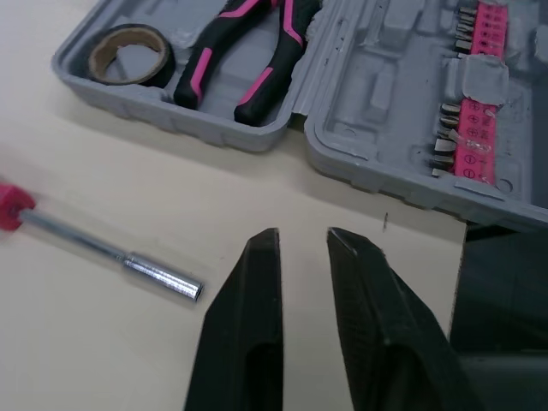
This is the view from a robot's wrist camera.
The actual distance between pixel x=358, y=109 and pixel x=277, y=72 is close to 44 millimetres.
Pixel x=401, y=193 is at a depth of 147 millimetres.
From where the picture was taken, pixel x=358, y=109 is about 168 millimetres away.
